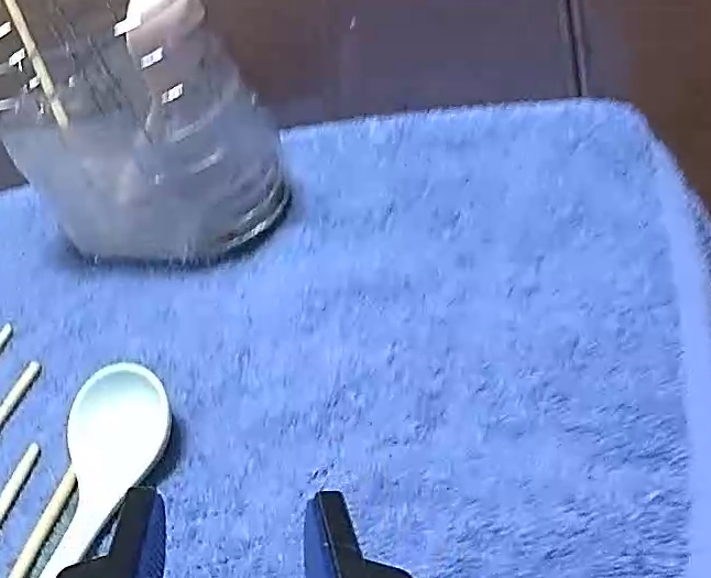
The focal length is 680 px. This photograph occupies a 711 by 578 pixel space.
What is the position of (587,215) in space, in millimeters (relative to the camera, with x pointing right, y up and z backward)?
(108, 34, -300)

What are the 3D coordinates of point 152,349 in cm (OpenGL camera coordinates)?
(-9.5, -2.8, -30.7)

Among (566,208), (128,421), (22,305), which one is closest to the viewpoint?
(128,421)

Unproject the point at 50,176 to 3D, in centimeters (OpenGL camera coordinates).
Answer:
(-15.7, 6.1, -32.5)

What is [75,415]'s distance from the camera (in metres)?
0.260

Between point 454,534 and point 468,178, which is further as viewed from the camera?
point 468,178

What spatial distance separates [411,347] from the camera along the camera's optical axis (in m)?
0.270

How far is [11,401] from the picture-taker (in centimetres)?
30.0

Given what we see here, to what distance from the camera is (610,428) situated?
0.222 m

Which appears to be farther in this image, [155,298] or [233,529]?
[155,298]

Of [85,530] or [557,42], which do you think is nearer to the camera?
[85,530]

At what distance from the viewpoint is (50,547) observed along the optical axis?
0.773 feet

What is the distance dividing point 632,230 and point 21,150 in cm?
30.1

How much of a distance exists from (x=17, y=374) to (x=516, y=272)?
0.251 metres

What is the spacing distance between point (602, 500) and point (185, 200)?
22.4cm

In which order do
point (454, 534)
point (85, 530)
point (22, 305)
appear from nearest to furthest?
point (454, 534)
point (85, 530)
point (22, 305)

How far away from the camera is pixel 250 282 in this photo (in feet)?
1.063

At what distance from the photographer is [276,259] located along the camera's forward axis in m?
0.332

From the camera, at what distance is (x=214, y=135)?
0.986 feet

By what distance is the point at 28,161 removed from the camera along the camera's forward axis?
12.75 inches

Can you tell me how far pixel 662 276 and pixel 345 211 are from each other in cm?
16.0

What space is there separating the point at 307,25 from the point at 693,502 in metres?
0.314

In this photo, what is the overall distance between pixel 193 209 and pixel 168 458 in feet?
0.402
